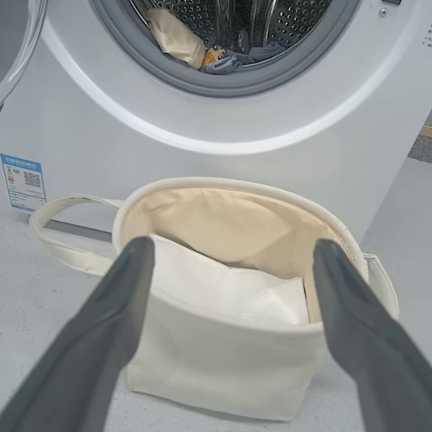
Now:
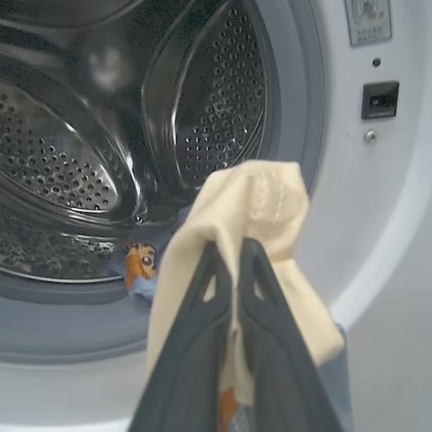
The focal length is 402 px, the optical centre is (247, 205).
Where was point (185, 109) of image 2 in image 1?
out of view
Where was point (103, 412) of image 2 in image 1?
[184, 126]
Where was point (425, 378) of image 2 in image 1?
[365, 188]
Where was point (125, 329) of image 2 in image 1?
[215, 79]
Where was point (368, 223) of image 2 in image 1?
[365, 66]
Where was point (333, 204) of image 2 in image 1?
[350, 46]
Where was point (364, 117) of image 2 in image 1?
out of view
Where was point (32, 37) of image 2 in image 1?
out of view
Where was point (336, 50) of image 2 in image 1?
out of view
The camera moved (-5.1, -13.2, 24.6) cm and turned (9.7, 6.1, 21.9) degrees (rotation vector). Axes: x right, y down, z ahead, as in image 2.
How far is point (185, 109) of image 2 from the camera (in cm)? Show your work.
In image 1: out of view, so can't triangulate
Estimated depth ≈ 54.9 cm
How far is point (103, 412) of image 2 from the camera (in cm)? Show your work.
In image 1: (184, 126)
Lens distortion: small
With the camera's turn undone = (184, 126) rotated by (-9.7, -6.1, -21.9) degrees = (129, 230)
Disparity in y = 230 − 412 = -182 px
Pixels from centre = 230 − 205 = 25 px
Depth = (focal length × move down − pixels from centre × move ahead) ÷ disparity = (402 × (-13.2) − 25 × 24.6) ÷ (-182) = (-5306.4 − 615) ÷ (-182) = -5921.4 ÷ (-182) = 32.5 cm
